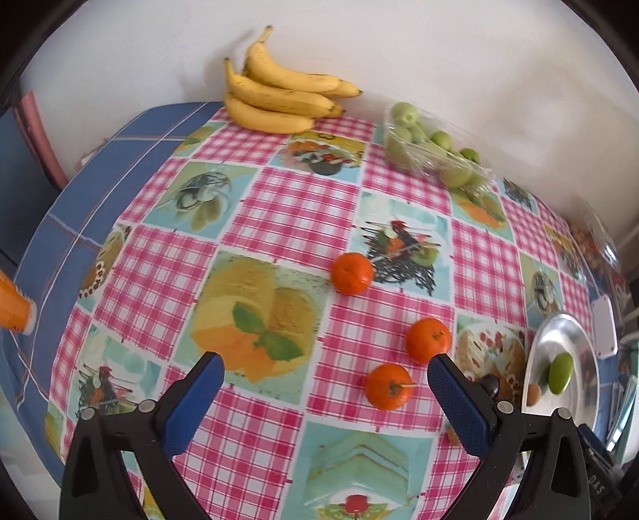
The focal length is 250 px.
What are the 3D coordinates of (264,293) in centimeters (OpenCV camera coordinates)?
(-5.2, 1.0, 21.4)

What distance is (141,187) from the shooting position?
0.259 m

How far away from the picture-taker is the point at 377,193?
0.924ft

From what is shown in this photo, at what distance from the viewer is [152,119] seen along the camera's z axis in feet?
1.168

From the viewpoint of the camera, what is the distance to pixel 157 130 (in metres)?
0.331

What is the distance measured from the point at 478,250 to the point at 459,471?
0.254 m

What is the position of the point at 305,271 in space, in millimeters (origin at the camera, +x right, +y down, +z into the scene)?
(-17, -10, 228)

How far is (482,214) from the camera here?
0.294 m

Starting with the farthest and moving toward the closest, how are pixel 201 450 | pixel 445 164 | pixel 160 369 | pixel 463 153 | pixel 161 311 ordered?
pixel 463 153 → pixel 445 164 → pixel 161 311 → pixel 160 369 → pixel 201 450

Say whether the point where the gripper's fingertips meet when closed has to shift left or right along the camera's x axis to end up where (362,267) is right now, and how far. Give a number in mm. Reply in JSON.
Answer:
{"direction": "right", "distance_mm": 33}

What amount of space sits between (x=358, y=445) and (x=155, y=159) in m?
0.460

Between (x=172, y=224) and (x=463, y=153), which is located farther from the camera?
(x=463, y=153)

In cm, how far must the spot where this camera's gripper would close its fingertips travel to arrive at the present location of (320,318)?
8.0

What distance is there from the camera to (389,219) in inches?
10.49

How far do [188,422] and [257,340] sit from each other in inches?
5.03

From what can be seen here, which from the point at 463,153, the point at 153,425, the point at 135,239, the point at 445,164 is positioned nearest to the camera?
the point at 153,425

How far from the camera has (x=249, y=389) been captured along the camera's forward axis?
17.7 cm

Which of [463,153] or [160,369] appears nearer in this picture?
[160,369]

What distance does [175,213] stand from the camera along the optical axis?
243 mm

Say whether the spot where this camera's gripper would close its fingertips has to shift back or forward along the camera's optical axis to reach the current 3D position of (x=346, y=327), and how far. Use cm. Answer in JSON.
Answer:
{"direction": "forward", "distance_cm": 7.8}

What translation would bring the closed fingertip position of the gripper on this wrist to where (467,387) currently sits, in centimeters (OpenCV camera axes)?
(5.5, 0.5, -5.5)

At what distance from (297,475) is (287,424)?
46 mm

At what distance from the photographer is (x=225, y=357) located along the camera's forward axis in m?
0.185

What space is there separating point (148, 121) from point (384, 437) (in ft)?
2.228

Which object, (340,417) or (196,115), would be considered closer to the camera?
(340,417)

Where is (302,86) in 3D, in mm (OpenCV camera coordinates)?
(-31, -288, 277)

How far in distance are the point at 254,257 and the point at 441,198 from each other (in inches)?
9.96
